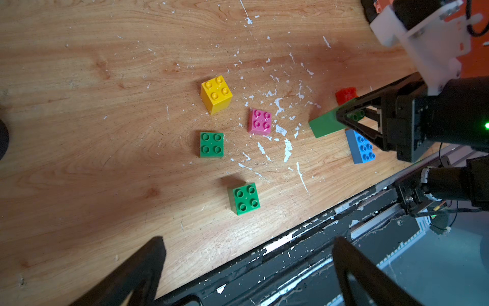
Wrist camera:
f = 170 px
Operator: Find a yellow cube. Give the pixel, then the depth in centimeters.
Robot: (216, 93), 22.6 cm
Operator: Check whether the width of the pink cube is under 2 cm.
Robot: No
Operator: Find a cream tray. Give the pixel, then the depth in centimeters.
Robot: No cream tray in view, so I can't say.
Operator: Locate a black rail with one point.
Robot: (304, 246)
